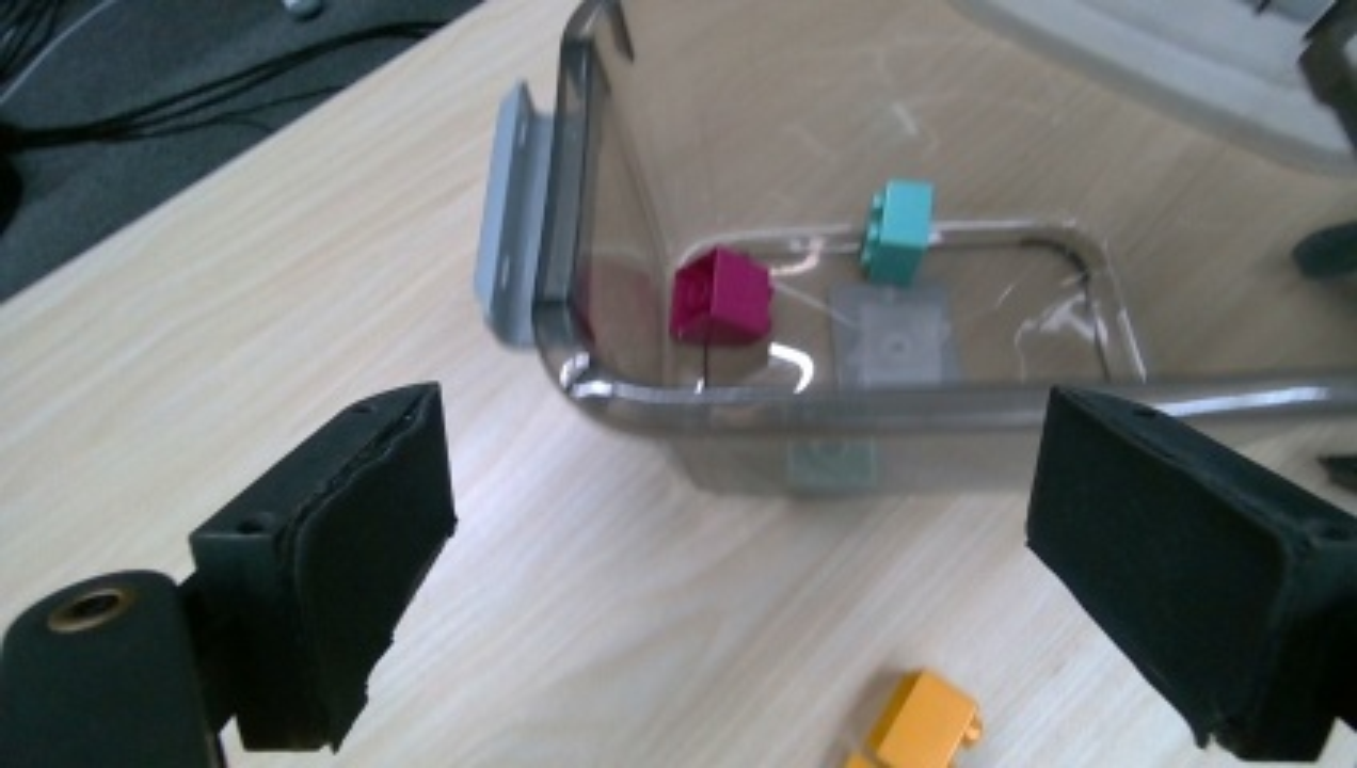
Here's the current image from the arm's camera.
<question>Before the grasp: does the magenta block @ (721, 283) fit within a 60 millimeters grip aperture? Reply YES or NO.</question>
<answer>YES</answer>
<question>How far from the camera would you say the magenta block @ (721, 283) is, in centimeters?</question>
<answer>28.9</answer>
